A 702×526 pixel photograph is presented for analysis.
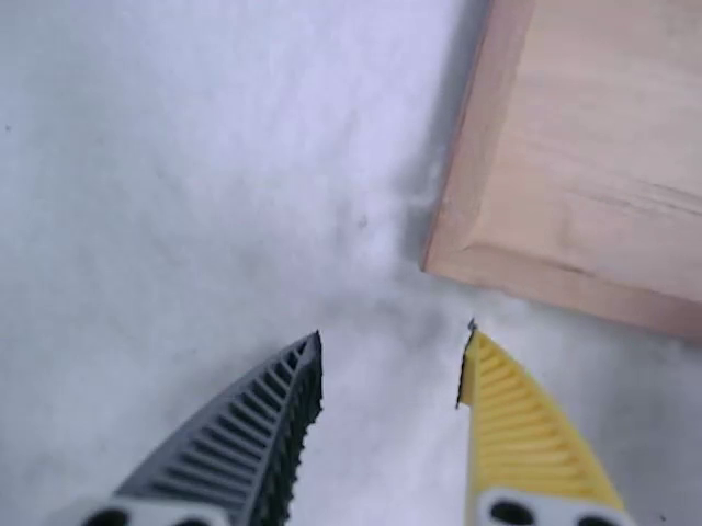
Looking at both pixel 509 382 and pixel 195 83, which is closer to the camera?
pixel 509 382

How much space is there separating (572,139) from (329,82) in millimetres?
63

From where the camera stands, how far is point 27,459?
0.454ft

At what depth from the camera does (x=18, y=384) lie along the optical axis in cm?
13.6

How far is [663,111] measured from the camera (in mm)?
123

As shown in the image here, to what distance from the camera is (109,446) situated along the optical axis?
5.39 inches

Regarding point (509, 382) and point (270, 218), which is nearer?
point (509, 382)

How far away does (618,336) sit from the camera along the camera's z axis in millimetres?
129

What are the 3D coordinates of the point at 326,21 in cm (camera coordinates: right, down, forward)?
(-0.6, -6.1, 12.5)

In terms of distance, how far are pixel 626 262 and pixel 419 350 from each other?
0.188 ft

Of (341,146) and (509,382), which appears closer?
(509,382)

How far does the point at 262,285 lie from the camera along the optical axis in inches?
5.17

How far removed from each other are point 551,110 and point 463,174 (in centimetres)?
2.7

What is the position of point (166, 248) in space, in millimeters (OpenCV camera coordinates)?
(-49, -4, 132)

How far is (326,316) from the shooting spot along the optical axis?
131 millimetres

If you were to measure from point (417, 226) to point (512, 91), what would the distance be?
0.041 m

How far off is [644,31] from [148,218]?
134 millimetres

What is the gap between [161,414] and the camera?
13.6cm

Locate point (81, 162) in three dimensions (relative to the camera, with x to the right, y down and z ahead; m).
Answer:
(-0.071, -0.026, 0.130)

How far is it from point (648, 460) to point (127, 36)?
17.5cm

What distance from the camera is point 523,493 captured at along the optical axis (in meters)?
0.076
